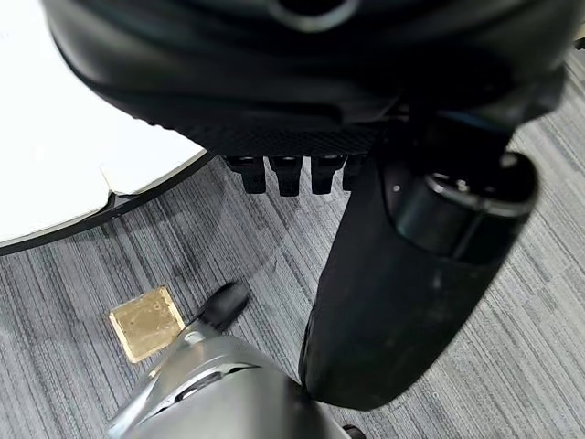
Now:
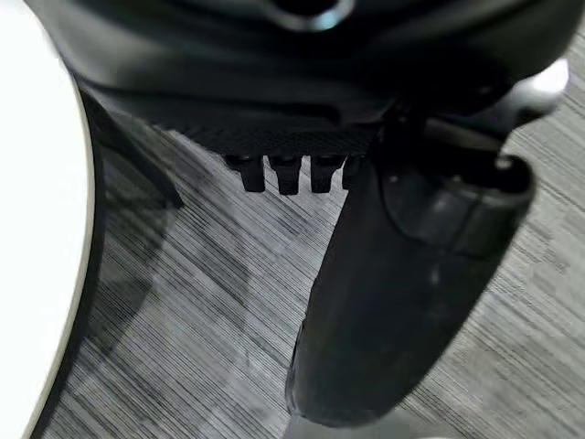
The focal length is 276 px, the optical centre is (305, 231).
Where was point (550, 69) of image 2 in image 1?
on the gripper
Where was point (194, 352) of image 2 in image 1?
[241, 246]
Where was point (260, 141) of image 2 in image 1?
on the gripper
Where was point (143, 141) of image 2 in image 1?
hidden
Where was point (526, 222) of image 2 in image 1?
[542, 263]
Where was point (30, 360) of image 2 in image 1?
hidden
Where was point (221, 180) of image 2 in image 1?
hidden
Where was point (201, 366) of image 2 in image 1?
[243, 258]
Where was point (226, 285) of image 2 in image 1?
[282, 209]
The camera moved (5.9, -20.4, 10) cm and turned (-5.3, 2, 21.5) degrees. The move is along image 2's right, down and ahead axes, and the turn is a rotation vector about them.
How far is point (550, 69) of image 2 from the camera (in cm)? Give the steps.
Same point in image 1: it moves with the camera, so can't triangulate
Depth ≈ 4.8 cm
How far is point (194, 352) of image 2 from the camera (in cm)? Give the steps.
Same point in image 1: (241, 246)
Lens distortion: small
Corrected for the turn = (241, 246) rotated by (5.3, -2, -21.5) degrees = (237, 245)
Shift in y = 245 − 352 = -107 px
Pixels from centre = 245 − 231 = 14 px
Depth = (focal length × move down − pixels from centre × move ahead) ÷ shift = (276 × (-20.4) − 14 × 10) ÷ (-107) = (-5630.4 − 140) ÷ (-107) = -5770.4 ÷ (-107) = 53.9 cm
